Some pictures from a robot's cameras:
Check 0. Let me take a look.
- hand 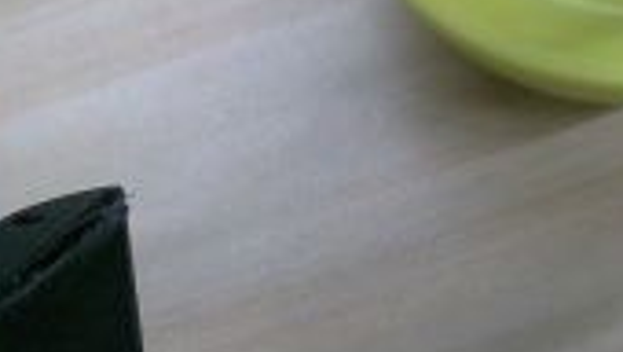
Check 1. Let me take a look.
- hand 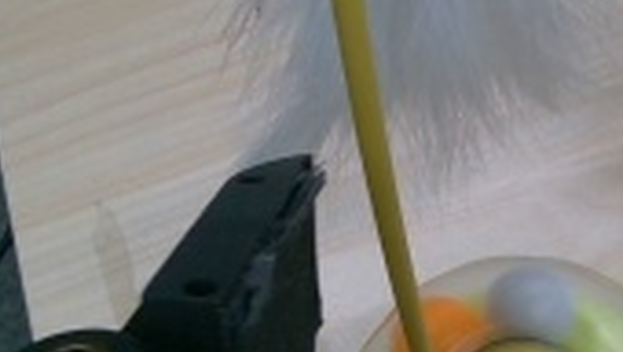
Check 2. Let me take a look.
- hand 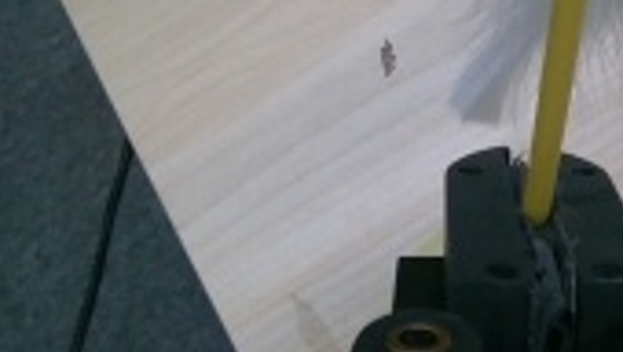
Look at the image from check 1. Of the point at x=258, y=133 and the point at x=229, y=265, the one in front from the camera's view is the point at x=229, y=265.
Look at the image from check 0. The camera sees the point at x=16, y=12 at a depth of 17 cm.
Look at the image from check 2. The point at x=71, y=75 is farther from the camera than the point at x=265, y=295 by 84 cm.
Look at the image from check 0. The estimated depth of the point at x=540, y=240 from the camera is 14 cm.
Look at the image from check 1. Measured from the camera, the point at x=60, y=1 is 36 cm away.
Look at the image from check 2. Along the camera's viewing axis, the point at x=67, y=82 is 117 cm out.
